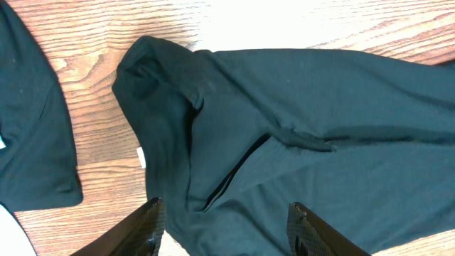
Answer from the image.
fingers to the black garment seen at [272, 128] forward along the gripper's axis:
19 centimetres
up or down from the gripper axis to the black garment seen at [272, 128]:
down
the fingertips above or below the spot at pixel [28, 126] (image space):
below
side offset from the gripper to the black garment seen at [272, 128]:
6 centimetres right
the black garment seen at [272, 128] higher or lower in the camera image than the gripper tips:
higher
